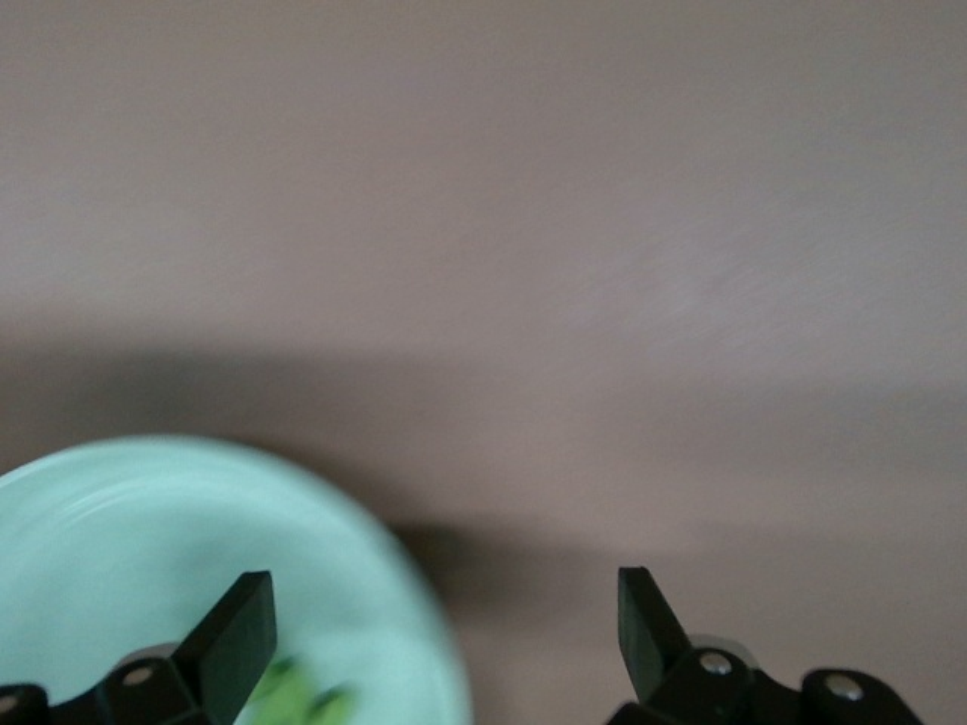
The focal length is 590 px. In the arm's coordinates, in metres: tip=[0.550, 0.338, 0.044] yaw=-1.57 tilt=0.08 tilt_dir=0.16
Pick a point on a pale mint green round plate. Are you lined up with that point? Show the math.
Pale mint green round plate: pixel (129, 532)
Where the gripper would land: (458, 520)
Offset right in the image ≈ -0.117 m
Offset up in the image ≈ 0.000 m
Image right, in the arm's axes = (cos(yaw), sin(yaw)) = (cos(-1.57), sin(-1.57)) = (0.001, -1.000)
Image up, in the arm's axes = (-sin(yaw), cos(yaw)) = (1.000, 0.001)
Move = offset right * image right + offset up * image up = -0.117 * (0.001, -1.000) + 0.000 * (1.000, 0.001) = (0.000, 0.117) m
Target = tip + move = (0.550, 0.338) + (0.000, 0.117) = (0.550, 0.455) m
Distance to move = sqrt(0.000^2 + 0.117^2) = 0.117 m
Lined up (within 0.02 m)? 0.117 >= 0.02, so no
